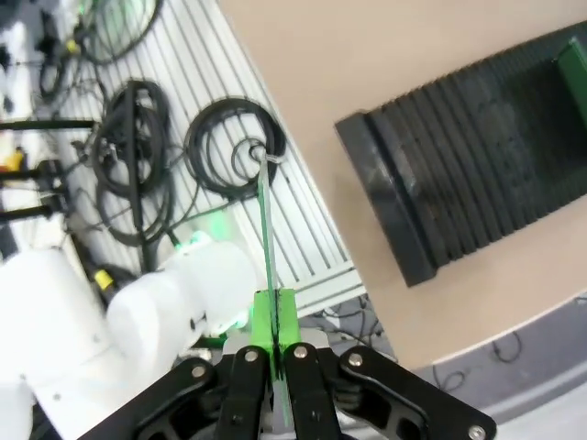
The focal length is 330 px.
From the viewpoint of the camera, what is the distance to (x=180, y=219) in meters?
0.604

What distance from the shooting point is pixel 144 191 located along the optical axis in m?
0.589

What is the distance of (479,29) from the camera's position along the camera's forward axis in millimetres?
291

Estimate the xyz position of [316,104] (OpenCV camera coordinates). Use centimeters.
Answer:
(2.6, -13.9, 36.4)

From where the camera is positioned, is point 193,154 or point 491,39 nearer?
point 491,39

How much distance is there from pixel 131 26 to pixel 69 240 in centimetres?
52.0

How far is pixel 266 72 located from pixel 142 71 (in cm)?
39.3

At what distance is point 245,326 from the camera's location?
56.0 cm

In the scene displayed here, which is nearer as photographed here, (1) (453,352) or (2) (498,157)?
(2) (498,157)

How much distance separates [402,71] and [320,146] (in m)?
0.127

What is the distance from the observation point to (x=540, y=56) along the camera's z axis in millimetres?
257

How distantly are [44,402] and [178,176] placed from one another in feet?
1.505

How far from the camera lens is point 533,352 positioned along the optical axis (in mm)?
1027

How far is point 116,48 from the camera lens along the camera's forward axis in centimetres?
61.0

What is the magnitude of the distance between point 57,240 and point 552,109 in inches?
38.23

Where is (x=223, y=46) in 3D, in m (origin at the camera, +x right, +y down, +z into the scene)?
(-0.130, -0.331, 0.540)

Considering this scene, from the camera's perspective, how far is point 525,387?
1.049 m

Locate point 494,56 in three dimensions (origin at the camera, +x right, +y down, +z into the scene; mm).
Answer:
(213, -181, 276)

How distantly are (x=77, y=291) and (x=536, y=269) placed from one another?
0.495 meters

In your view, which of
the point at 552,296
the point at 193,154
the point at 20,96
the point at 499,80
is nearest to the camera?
the point at 499,80

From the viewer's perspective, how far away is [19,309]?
215mm

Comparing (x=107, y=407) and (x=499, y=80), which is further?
(x=499, y=80)

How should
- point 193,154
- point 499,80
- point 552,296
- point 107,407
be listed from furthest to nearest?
1. point 193,154
2. point 552,296
3. point 499,80
4. point 107,407
